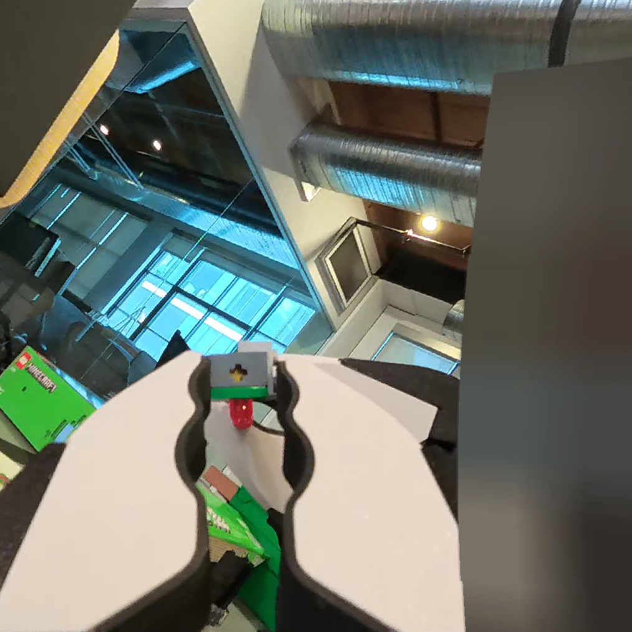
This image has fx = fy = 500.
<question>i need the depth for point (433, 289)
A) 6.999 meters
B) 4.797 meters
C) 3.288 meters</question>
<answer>B) 4.797 meters</answer>
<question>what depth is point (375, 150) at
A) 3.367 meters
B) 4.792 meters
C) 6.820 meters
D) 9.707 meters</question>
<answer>A) 3.367 meters</answer>
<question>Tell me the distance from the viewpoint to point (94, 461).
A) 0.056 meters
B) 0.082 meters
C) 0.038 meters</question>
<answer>B) 0.082 meters</answer>
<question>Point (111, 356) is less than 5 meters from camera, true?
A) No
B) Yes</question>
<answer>B) Yes</answer>
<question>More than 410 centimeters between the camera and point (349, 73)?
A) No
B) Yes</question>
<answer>A) No</answer>
